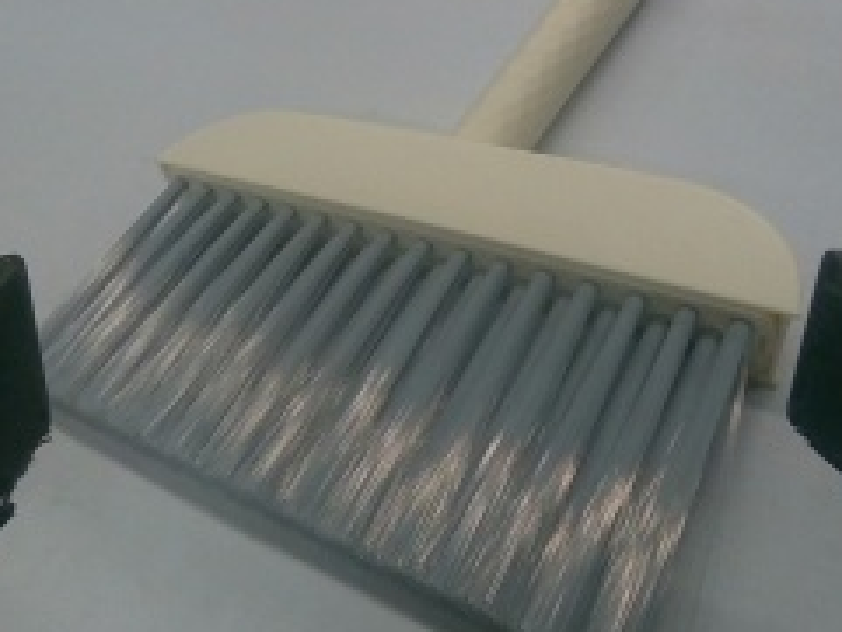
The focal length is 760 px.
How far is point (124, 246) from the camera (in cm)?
20.8
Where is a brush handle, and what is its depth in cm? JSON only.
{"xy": [518, 103], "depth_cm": 21.4}
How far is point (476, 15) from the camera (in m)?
0.277
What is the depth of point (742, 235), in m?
0.158
